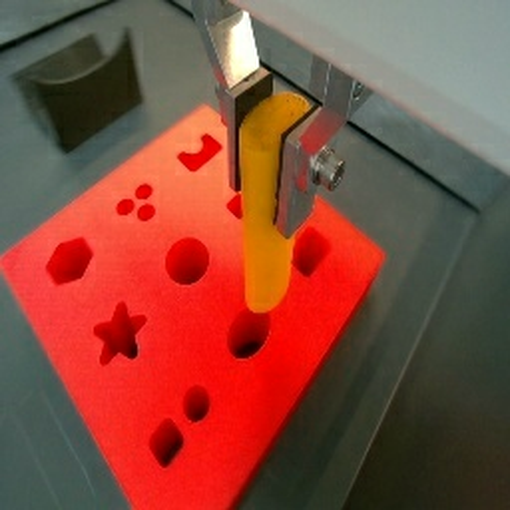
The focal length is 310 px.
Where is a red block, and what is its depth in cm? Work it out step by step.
Pixel: (142, 315)
Endpoints: (105, 179), (288, 419)
Size in pixels = sqrt((288 - 105)^2 + (419 - 179)^2) = 302 px
Physical size: about 22.6 cm
Depth = focal length * physical size / size in pixels = 310 * 22.6 / 302 = 23.2 cm
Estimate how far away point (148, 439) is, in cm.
19.5
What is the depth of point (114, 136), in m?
0.40
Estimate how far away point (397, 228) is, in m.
0.34
